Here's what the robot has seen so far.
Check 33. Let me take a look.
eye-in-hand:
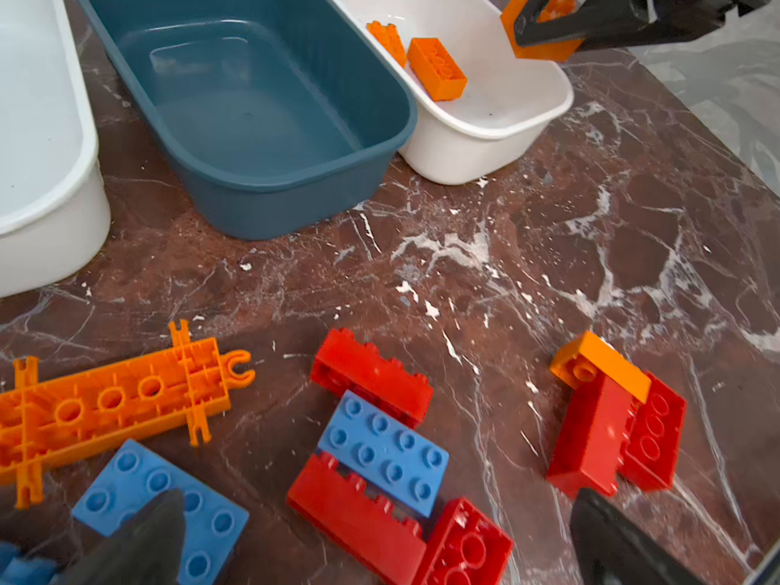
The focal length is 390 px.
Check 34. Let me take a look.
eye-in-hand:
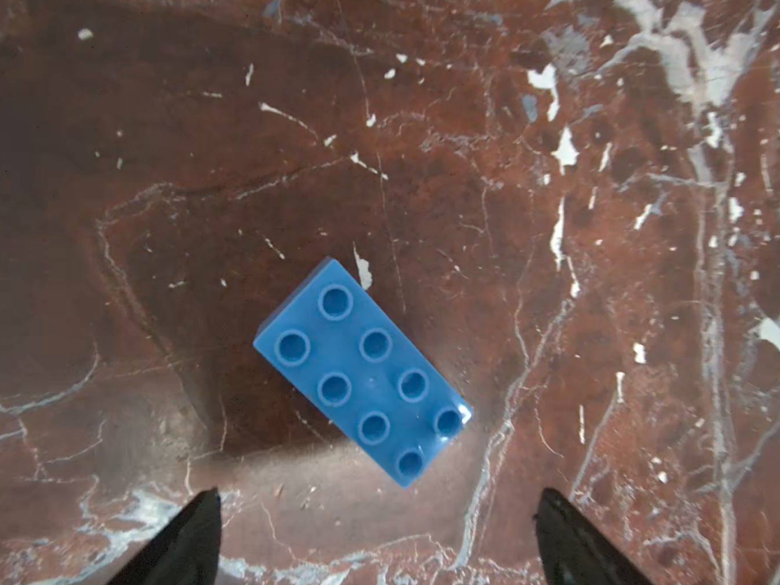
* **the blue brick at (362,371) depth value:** 11.2 centimetres
